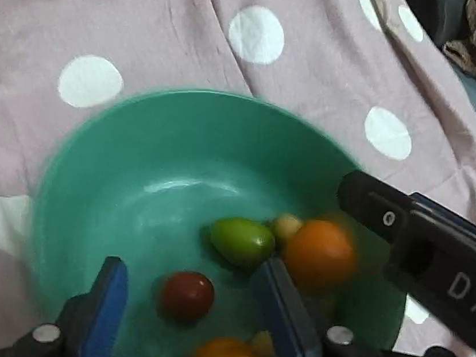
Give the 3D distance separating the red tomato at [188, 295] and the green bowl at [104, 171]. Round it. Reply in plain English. Straight line: 4 inches.
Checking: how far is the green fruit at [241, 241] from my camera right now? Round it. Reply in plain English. About 9 inches.
